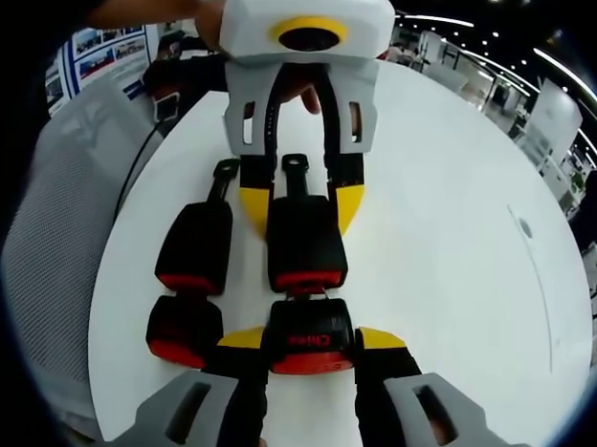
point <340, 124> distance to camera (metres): 0.120
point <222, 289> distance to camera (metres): 0.131
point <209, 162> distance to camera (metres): 0.234
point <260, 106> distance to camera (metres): 0.111
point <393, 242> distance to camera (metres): 0.167
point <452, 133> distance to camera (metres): 0.320
